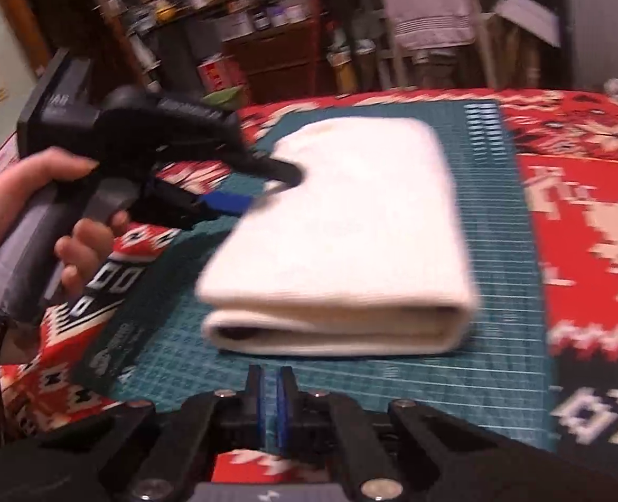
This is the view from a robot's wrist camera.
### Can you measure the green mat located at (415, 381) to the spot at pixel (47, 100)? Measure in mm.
about 261 millimeters

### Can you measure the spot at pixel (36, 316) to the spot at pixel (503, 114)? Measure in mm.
about 474 millimeters

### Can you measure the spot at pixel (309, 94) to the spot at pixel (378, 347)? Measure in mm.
about 1756 millimeters

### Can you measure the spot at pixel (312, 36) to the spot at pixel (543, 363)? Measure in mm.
about 1764 millimeters

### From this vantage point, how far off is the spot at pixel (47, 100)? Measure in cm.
about 18.8 centimeters

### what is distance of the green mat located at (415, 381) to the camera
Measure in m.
about 0.178 meters

